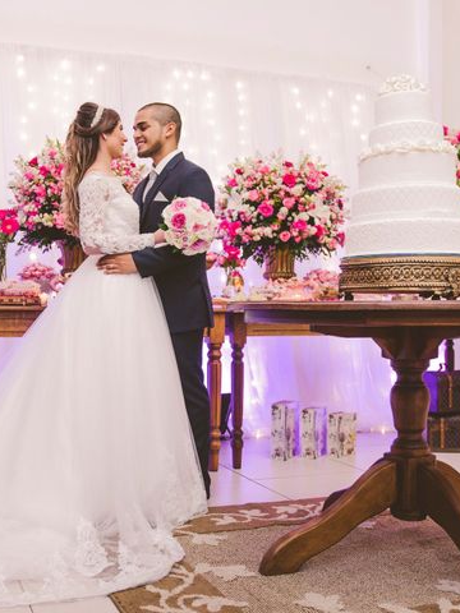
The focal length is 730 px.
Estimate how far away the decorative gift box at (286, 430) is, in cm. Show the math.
Edges: (285, 400), (284, 460)
True size ≈ 37.5 cm
Apparent size = √((285 − 284)² + (460 − 400)²) = 60 px
Distance from the camera = focal length × true size / apparent size = 730 × 37.5 / 60 = 456.2 cm
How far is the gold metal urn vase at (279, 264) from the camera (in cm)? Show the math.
Edges: (279, 246), (279, 280)
True size ≈ 21.0 cm
Apparent size = 280 − 246 = 34 px
Distance from the camera = focal length × true size / apparent size = 730 × 21.0 / 34 = 450.9 cm
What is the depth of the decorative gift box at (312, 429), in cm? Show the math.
Edges: (313, 406), (313, 458)
True size ≈ 33.4 cm
Apparent size = 458 − 406 = 52 px
Distance from the camera = focal length × true size / apparent size = 730 × 33.4 / 52 = 468.9 cm
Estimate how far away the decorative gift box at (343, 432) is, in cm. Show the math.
Edges: (342, 411), (341, 458)
True size ≈ 30.0 cm
Apparent size = √((342 − 341)² + (458 − 411)²) = 47 px
Distance from the camera = focal length × true size / apparent size = 730 × 30.0 / 47 = 466.0 cm
